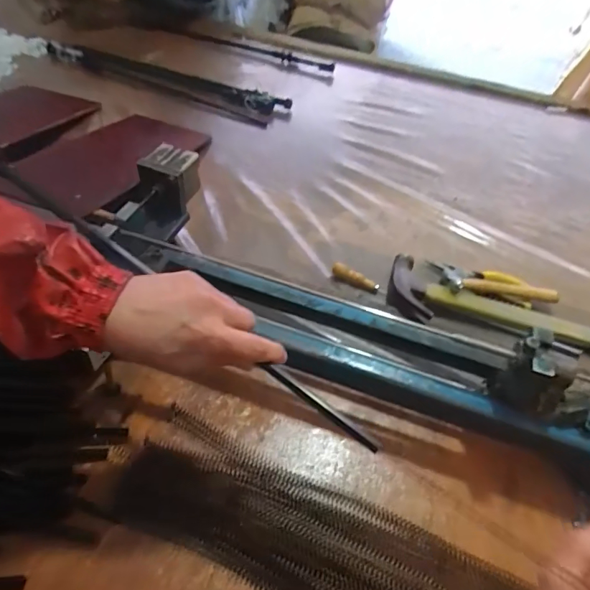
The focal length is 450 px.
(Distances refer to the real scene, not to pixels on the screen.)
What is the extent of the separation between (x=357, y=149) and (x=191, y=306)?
0.71m

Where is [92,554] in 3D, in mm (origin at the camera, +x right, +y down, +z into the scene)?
(-188, 242, 418)

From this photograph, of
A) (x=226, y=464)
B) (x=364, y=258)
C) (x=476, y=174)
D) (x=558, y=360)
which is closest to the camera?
(x=558, y=360)

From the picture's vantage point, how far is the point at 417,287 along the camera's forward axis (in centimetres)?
63.5

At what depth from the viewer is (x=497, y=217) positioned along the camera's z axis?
2.611 ft

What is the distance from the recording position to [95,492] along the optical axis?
0.45 metres

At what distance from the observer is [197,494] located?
454 mm

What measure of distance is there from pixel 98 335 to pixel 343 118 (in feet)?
2.88

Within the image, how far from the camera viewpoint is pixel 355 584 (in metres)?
0.41

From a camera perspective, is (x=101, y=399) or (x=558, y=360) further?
(x=101, y=399)

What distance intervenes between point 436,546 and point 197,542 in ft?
0.77

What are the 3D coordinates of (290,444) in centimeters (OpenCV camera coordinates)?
(-0.5, 16.7, 50.1)

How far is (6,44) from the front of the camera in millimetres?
1122

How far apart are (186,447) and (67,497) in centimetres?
12.0

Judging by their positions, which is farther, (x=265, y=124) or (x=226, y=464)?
(x=265, y=124)

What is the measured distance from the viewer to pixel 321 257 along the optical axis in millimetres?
728

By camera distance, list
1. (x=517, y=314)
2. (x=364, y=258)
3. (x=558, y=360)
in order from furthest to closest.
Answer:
(x=364, y=258), (x=517, y=314), (x=558, y=360)

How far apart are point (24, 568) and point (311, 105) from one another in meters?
1.03

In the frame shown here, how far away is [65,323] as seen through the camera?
1.007 ft

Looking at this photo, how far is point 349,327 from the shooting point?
520mm

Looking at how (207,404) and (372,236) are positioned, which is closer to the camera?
(207,404)

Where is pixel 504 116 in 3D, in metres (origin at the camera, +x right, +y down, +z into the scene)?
(0.476, -0.405, 1.017)

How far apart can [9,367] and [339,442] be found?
0.38m
